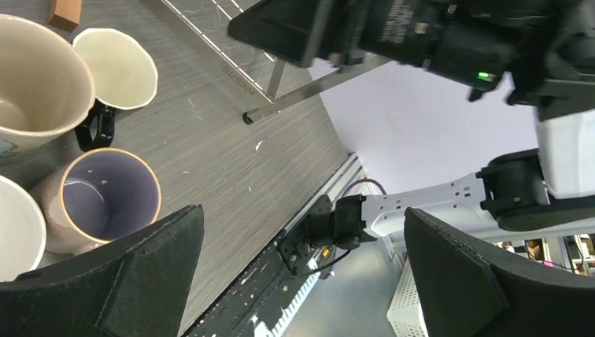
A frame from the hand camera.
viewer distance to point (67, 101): 303 mm
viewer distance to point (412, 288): 885 mm
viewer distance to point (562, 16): 206 mm
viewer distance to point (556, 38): 213 mm
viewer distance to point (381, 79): 792 mm
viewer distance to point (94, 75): 364 mm
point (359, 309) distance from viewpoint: 766 mm
